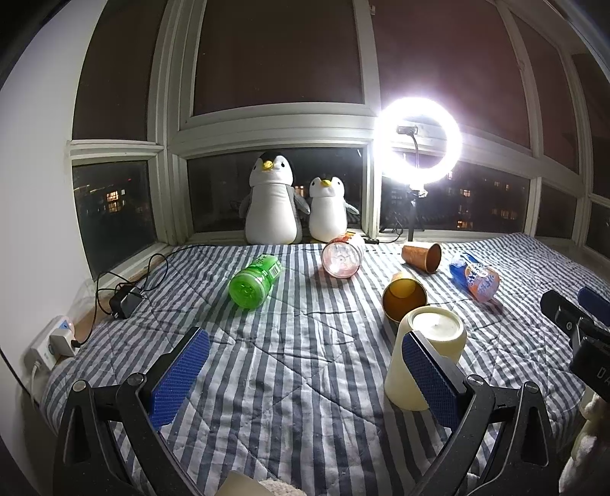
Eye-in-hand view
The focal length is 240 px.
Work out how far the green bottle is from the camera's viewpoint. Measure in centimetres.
37.9 cm
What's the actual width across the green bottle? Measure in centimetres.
5.9 cm
